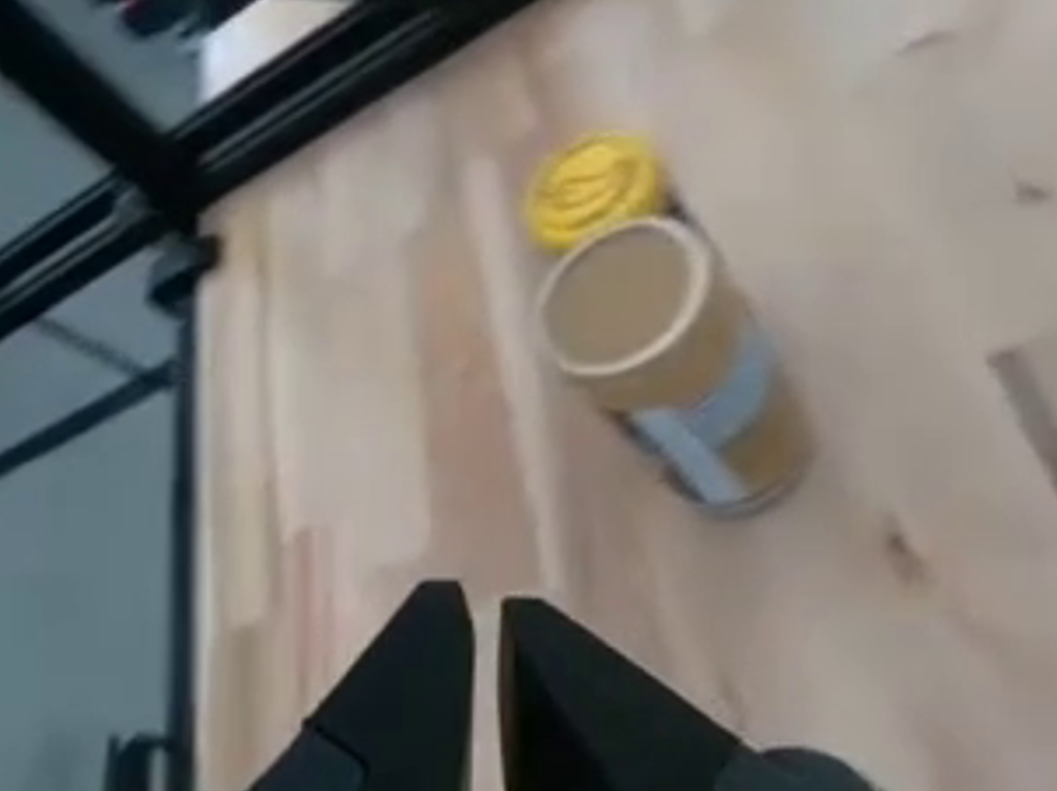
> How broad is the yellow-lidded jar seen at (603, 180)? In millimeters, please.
48 mm
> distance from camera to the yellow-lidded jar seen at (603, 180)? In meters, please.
0.382 m
